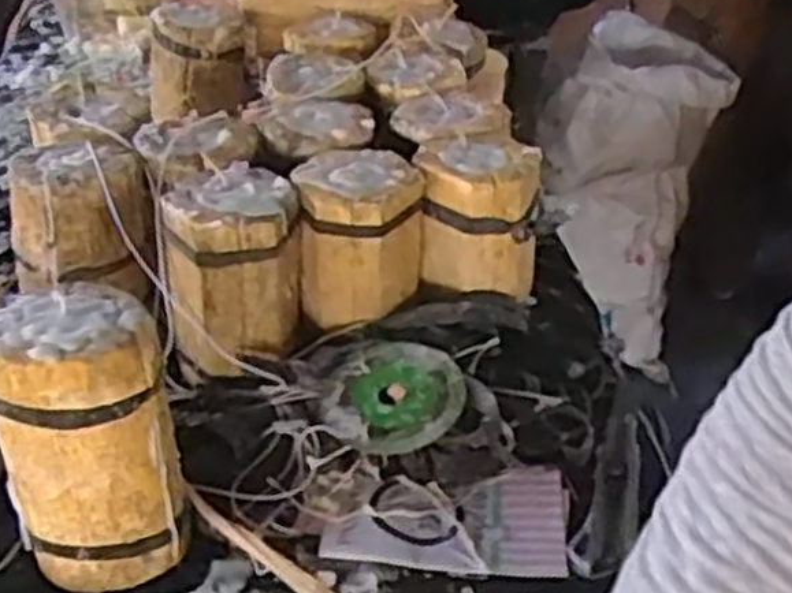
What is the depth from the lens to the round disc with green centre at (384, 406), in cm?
70.4
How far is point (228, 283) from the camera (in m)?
0.694
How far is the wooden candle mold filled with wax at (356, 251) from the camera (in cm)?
77.6
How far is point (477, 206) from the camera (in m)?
0.757
